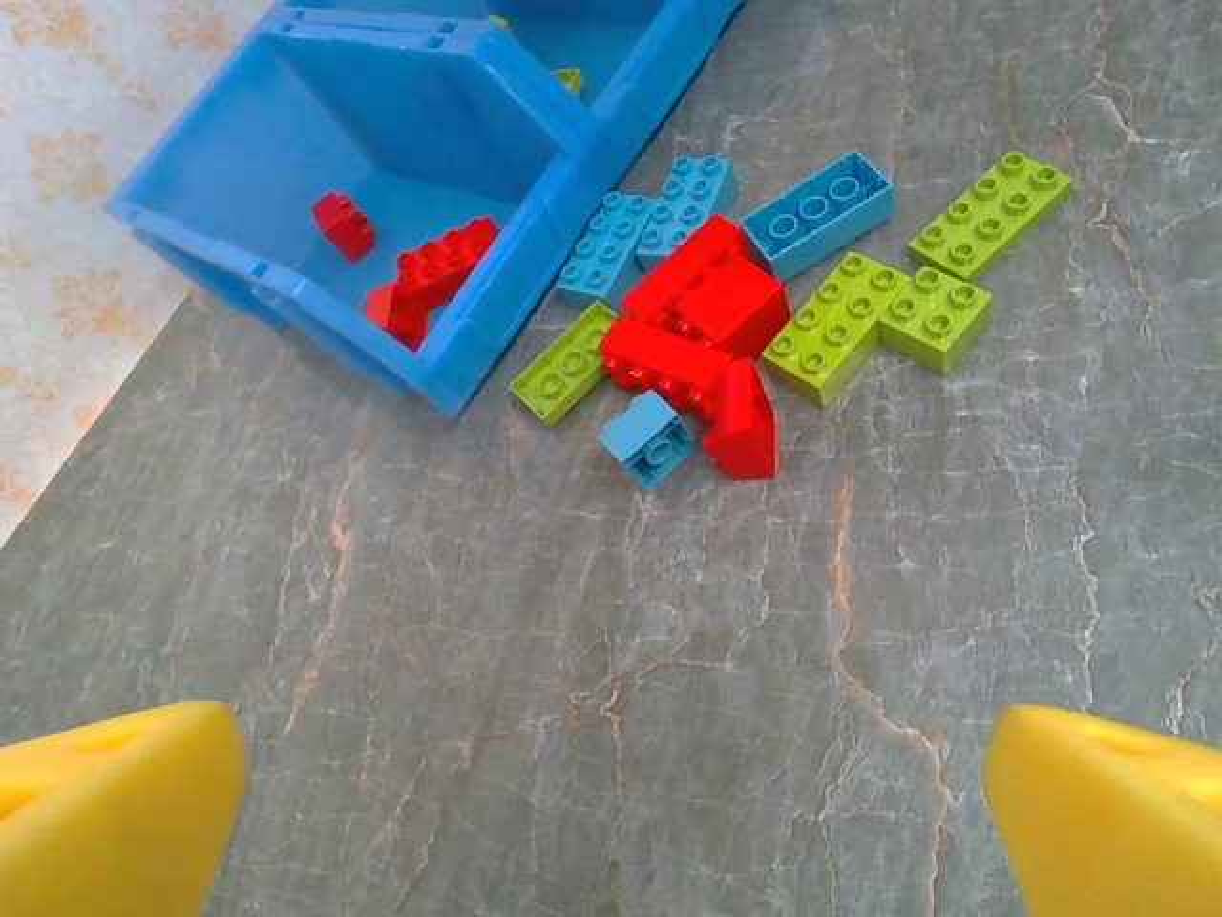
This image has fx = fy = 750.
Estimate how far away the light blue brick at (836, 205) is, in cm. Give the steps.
Real span ≈ 6.4 cm
Edges: (761, 253), (884, 176)
Apparent span = √((884 - 761)² + (253 - 176)²) = 145 px
Depth = focal length · real span / apparent span = 750 · 6.4 / 145 = 33.1 cm
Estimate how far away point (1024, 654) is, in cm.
25.9
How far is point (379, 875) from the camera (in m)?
0.314
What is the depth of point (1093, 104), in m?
0.340
